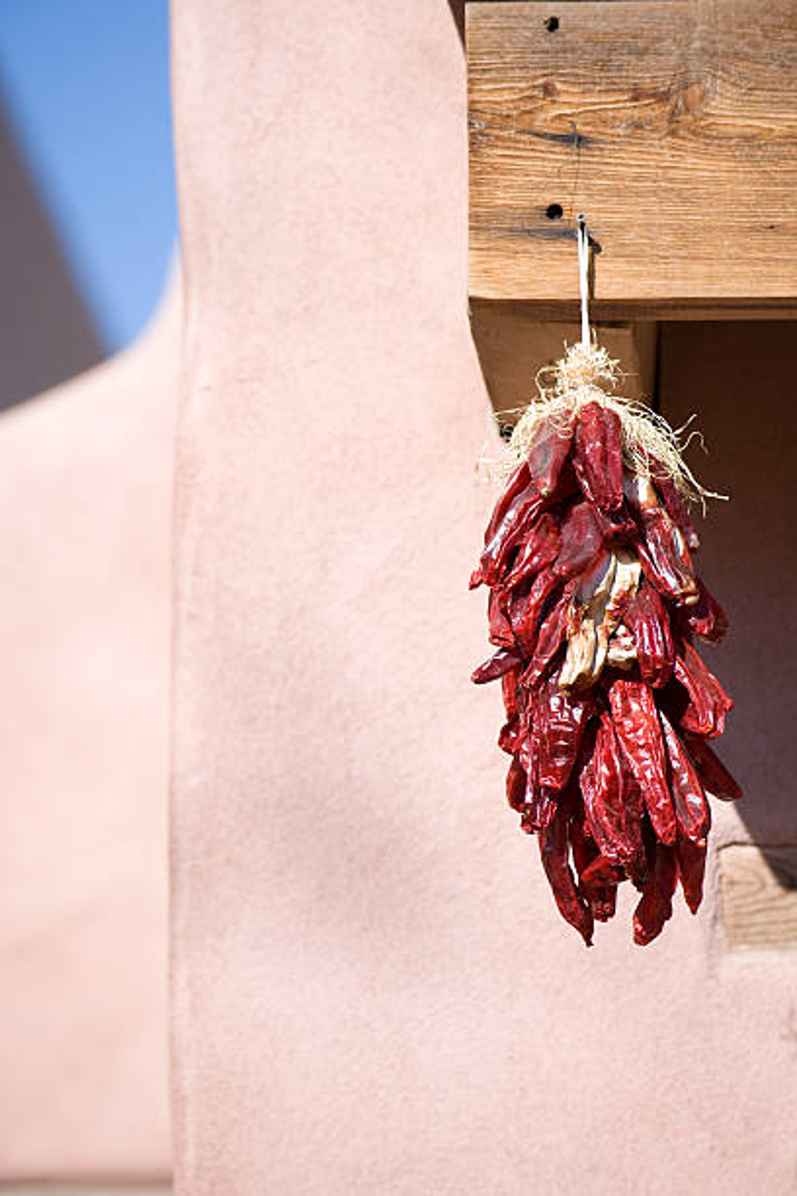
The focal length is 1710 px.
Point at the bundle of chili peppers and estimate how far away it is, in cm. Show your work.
Position in the image: (606, 661)
Endpoints: (571, 350), (641, 942)
Apparent span = sqrt((641 - 571)**2 + (942 - 350)**2) = 596 px
True span ~ 44.2 cm
Depth = focal length * true span / apparent span = 1710 * 44.2 / 596 = 126.8 cm
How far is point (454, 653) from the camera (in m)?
1.832
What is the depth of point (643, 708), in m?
1.258
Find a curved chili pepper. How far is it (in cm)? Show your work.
Position in the image: (643, 751)
Endpoints: (624, 679), (669, 843)
Apparent span = sqrt((669 - 624)**2 + (843 - 679)**2) = 170 px
True span ~ 12.4 cm
Depth = focal length * true span / apparent span = 1710 * 12.4 / 170 = 124.7 cm
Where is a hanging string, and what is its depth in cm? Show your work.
Position in the image: (585, 276)
Endpoints: (583, 213), (587, 346)
Apparent span = sqrt((587 - 583)**2 + (346 - 213)**2) = 133 px
True span ~ 10.3 cm
Depth = focal length * true span / apparent span = 1710 * 10.3 / 133 = 132.4 cm
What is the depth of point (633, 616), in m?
1.248
